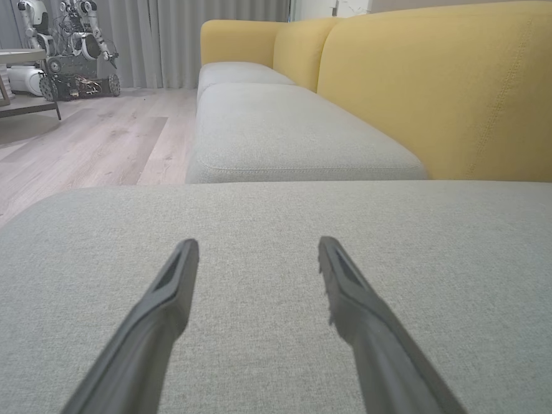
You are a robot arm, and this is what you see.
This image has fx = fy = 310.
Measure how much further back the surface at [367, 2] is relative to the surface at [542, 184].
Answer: The range offset of the surface at [367, 2] beyond the surface at [542, 184] is 1.13 m.
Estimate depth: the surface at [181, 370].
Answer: From where the picture was taken, the surface at [181, 370] is about 0.20 m away.
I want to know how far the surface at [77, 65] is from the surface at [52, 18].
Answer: Taking depth into account, the surface at [77, 65] and the surface at [52, 18] are 0.67 m apart.
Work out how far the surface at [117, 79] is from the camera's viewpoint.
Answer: The scene depth at the surface at [117, 79] is 2.94 m.
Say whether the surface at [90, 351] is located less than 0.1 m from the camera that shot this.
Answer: No.
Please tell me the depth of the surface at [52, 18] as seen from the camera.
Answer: The distance between the camera and the surface at [52, 18] comes out to 2.85 m.
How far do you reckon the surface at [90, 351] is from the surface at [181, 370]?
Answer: The Euclidean distance from the surface at [90, 351] to the surface at [181, 370] measures 0.07 m.
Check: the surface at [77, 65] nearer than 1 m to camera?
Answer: No.
